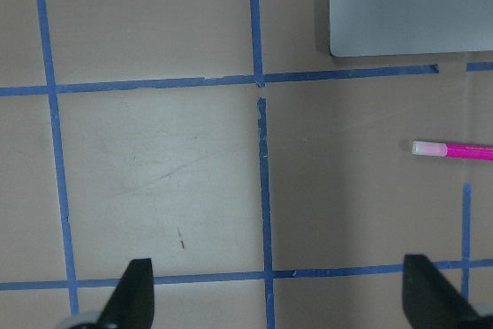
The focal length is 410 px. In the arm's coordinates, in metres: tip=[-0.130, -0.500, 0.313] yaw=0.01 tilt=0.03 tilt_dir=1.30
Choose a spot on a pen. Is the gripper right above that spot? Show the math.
Pen: at (420, 148)
Where the gripper would land: (254, 144)
Offset right in the image ≈ 0.194 m
Offset up in the image ≈ -0.008 m
Image right, in the arm's axes = (cos(yaw), sin(yaw)) = (cos(0.01), sin(0.01)) = (1.000, 0.010)
Image up, in the arm's axes = (-sin(yaw), cos(yaw)) = (-0.010, 1.000)
Move = offset right × image right + offset up × image up = 0.194 × (1.000, 0.010) + (-0.008) × (-0.010, 1.000) = (0.194, -0.006) m
New position = tip + move = (-0.130, -0.500) + (0.194, -0.006) = (0.064, -0.506) m
Length of the move = √(0.194² + (-0.006)²) = 0.194 m
Lined up (within 0.02 m)? 0.194 ≥ 0.02, so no
